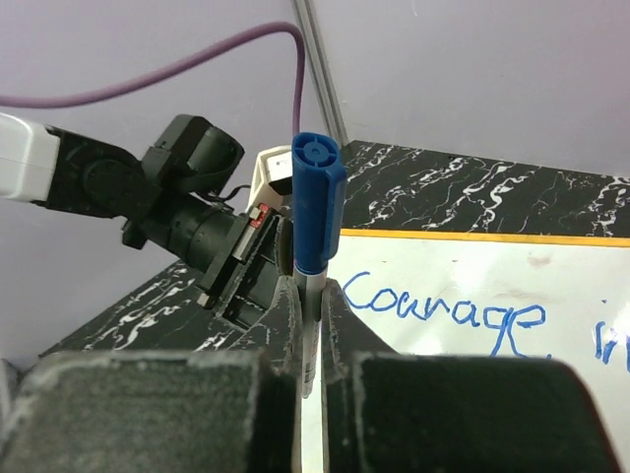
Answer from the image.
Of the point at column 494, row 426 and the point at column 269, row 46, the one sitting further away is the point at column 269, row 46.
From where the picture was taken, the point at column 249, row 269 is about 31.3 centimetres away.
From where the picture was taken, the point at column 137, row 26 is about 56.3 centimetres away.
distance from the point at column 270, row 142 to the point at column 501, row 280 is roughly 60.3 centimetres
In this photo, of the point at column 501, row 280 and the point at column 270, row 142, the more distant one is the point at column 270, row 142.
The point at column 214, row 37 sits 64.1 centimetres from the camera.
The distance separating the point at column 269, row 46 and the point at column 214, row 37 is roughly 11.0 centimetres.
